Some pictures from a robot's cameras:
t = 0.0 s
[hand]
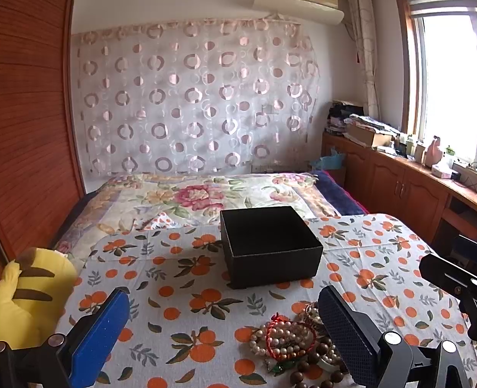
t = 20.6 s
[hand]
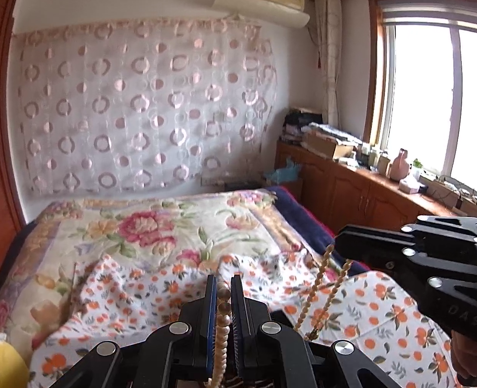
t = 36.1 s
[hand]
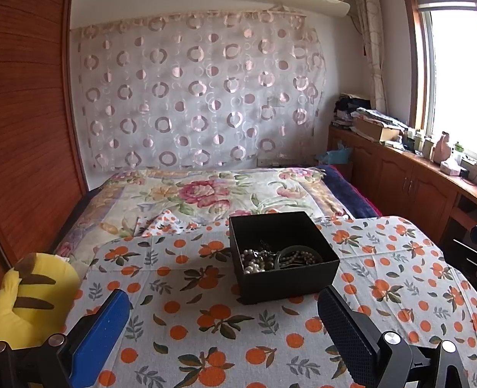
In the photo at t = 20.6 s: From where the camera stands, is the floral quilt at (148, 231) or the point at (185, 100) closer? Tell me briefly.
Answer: The floral quilt at (148, 231) is closer.
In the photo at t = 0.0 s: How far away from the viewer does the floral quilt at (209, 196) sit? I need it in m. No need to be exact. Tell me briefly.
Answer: Somewhere near 1.2 meters.
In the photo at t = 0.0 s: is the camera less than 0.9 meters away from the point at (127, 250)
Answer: yes
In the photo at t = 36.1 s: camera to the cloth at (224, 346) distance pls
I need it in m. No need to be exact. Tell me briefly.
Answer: That's 0.2 meters.
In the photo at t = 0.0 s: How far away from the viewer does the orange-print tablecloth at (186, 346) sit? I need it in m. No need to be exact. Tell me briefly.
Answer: Around 0.2 meters.
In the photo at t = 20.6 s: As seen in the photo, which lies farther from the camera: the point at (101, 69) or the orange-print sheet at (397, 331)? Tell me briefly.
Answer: Probably the point at (101, 69).
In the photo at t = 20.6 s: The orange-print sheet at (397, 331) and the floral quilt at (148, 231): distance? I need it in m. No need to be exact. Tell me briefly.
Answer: It comes to 1.0 meters.
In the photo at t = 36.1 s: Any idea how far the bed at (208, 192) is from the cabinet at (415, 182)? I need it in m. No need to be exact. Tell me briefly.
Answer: They're about 1.3 meters apart.
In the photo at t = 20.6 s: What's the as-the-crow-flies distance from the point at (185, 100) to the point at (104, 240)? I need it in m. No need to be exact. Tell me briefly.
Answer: Roughly 1.4 meters.
